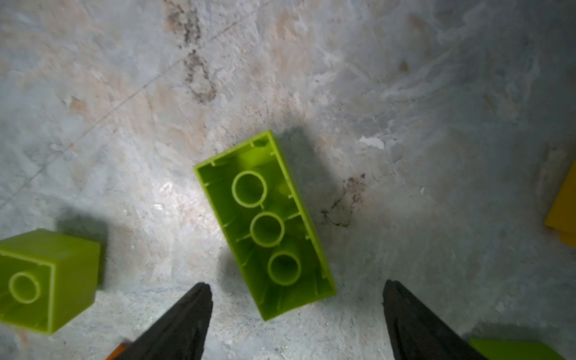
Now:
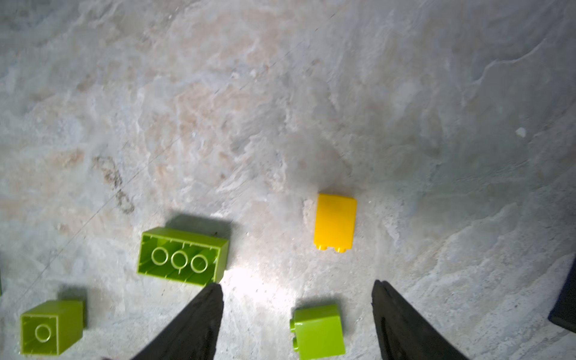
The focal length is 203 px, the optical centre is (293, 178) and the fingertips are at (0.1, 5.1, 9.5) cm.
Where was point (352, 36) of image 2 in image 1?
out of view
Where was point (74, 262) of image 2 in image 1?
[91, 173]
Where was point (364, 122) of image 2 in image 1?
out of view
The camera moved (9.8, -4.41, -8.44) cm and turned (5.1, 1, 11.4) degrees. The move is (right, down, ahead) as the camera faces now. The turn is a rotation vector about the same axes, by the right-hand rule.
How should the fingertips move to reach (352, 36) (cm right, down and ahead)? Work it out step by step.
Same point in image 1: out of view, so can't triangulate
Depth ≈ 16.9 cm
Right of the camera ≈ 5.0 cm
Down from the camera ≈ -11.0 cm
Offset = (right, down, depth) - fingertips = (5.0, -11.0, 16.9) - (0.1, 5.1, 9.5) = (4.9, -16.1, 7.4) cm
Would the fingertips close on that exact spot? no
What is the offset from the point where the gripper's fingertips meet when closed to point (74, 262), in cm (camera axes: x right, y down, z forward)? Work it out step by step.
Same point in image 1: (91, 173)
Lens distortion: small, but non-square pixels can throw off triangulation
Depth ≈ 18.0 cm
Right of the camera ≈ -19.5 cm
Down from the camera ≈ 7.1 cm
Offset = (right, down, depth) - fingertips = (-19.5, 7.1, 18.0) - (0.1, 5.1, 9.5) = (-19.6, 2.0, 8.5) cm
Would the fingertips close on that exact spot? no
